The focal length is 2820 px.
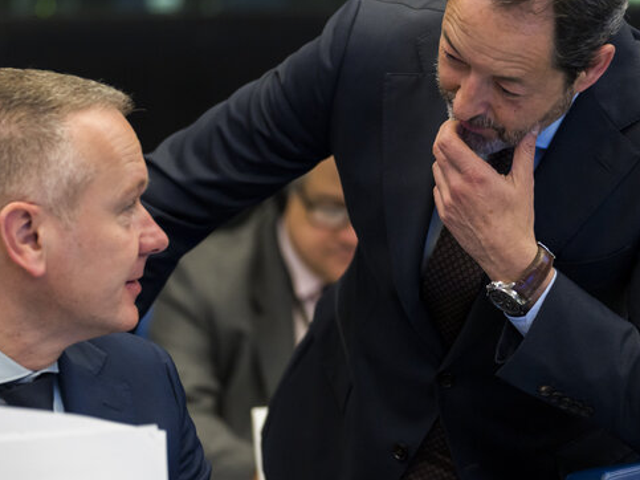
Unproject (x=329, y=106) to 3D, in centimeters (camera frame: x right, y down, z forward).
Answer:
(1, -20, 430)

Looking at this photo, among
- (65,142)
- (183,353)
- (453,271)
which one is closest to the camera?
(65,142)

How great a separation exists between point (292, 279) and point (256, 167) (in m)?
2.92

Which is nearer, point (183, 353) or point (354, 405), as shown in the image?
point (354, 405)

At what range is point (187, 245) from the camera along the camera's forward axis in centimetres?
446

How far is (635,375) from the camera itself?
3669mm

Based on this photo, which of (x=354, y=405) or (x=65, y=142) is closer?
(x=65, y=142)

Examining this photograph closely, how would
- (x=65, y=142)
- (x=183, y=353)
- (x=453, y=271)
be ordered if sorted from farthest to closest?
1. (x=183, y=353)
2. (x=453, y=271)
3. (x=65, y=142)

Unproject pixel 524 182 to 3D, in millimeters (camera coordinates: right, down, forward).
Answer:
(265, -75, 3668)

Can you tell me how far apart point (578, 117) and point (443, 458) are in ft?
1.99

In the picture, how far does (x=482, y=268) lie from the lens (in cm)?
385

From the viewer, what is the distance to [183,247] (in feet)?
14.6

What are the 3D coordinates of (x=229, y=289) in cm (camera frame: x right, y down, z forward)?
(-23, 13, 727)

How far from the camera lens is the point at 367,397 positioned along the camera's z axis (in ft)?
14.1

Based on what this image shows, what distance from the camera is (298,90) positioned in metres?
4.30

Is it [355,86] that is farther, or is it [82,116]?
[355,86]

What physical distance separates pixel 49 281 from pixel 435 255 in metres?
0.80

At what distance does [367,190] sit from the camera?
13.7ft

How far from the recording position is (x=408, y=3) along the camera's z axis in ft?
14.2

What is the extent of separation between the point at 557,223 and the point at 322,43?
0.57 m

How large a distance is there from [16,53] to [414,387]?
16.8 ft

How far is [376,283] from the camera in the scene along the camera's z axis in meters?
4.25

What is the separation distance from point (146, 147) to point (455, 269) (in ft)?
17.1
